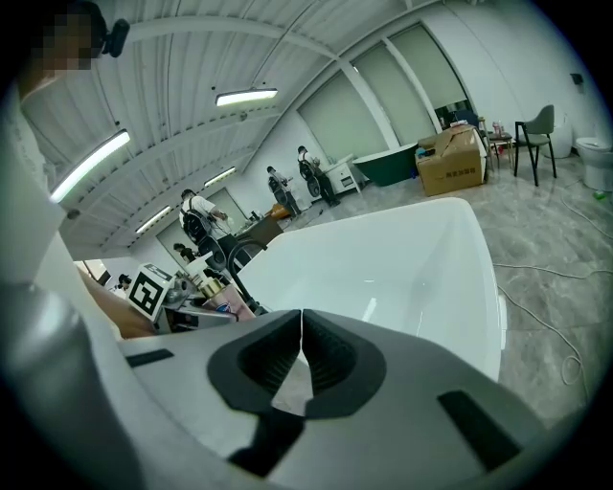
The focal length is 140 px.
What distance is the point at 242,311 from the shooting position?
0.24 meters

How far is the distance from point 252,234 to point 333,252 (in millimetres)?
1308

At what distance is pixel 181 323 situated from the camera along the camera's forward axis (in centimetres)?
17.1

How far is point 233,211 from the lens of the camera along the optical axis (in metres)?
5.08

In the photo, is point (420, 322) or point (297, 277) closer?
point (420, 322)

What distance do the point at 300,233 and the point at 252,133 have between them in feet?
14.15

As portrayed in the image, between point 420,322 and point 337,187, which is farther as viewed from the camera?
point 337,187

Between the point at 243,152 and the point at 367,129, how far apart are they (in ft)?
12.96

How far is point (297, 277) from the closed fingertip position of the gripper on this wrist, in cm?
134.7

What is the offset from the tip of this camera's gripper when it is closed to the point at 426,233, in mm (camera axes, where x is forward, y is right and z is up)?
(468, 585, 92)

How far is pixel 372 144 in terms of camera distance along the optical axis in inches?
104.94

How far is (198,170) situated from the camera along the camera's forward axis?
11.693 feet

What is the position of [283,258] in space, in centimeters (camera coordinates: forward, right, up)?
(138.8, -21.9, -17.1)

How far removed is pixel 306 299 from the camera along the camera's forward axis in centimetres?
118.2

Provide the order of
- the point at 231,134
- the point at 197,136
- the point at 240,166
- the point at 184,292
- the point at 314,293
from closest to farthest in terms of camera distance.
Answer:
the point at 184,292
the point at 314,293
the point at 197,136
the point at 231,134
the point at 240,166

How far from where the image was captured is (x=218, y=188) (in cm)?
469.2

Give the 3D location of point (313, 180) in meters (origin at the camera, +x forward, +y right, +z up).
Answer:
(3.154, 0.184, 1.386)

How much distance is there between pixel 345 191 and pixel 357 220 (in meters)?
2.97

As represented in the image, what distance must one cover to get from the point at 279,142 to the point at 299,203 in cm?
200.9

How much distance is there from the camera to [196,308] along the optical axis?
0.636ft

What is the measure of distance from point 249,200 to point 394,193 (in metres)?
5.74

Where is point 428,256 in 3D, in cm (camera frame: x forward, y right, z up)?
(60.6, 62.5, -8.0)

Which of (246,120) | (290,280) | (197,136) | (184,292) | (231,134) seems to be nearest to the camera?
(184,292)

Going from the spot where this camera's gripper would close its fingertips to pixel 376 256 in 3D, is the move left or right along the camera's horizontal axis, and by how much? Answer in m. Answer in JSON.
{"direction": "right", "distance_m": 0.439}

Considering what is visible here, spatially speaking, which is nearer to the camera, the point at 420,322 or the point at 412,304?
the point at 420,322

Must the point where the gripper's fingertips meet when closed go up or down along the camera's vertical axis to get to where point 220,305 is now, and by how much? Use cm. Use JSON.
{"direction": "down", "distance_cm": 5.8}

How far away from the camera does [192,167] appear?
10.000 feet
